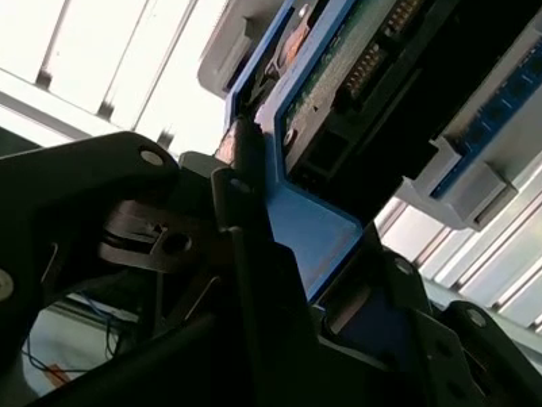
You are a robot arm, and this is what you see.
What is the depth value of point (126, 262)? 10.5 cm.
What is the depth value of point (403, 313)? 10.2 cm.
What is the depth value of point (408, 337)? 9.5 cm.
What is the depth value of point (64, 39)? 30.5 cm.
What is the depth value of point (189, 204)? 11.2 cm.
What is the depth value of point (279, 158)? 13.5 cm.
